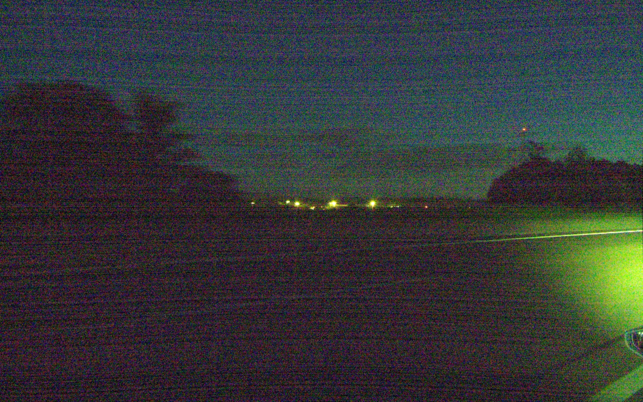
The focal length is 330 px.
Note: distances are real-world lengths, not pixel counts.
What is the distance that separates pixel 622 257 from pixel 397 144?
103 feet

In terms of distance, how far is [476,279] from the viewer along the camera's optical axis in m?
6.60

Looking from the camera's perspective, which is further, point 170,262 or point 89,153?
point 89,153

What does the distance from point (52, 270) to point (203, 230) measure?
3310 mm

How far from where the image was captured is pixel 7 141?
44.9 metres

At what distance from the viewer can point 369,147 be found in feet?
125

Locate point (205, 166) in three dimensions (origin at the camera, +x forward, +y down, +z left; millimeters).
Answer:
(53699, -5799, 19241)

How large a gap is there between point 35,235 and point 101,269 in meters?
1.96

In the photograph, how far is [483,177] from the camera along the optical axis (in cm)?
4837

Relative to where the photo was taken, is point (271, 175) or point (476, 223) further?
point (271, 175)

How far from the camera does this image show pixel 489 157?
160 ft

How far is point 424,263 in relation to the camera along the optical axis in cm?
813

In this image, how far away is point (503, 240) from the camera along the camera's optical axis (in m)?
13.6

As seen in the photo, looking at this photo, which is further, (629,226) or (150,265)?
(629,226)

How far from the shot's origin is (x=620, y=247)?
40.1ft

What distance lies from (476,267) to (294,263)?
14.1 ft

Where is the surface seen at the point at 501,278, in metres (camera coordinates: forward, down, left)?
(6.81, 1.48, -3.67)

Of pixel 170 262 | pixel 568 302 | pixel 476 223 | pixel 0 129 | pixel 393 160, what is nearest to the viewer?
pixel 568 302

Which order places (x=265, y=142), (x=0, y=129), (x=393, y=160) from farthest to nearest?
1. (x=0, y=129)
2. (x=393, y=160)
3. (x=265, y=142)

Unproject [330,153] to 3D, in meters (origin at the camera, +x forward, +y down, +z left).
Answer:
(35.18, -5.11, -0.63)

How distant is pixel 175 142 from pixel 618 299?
52.5 metres

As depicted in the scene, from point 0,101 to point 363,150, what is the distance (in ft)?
186

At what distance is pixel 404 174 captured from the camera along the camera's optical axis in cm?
4052
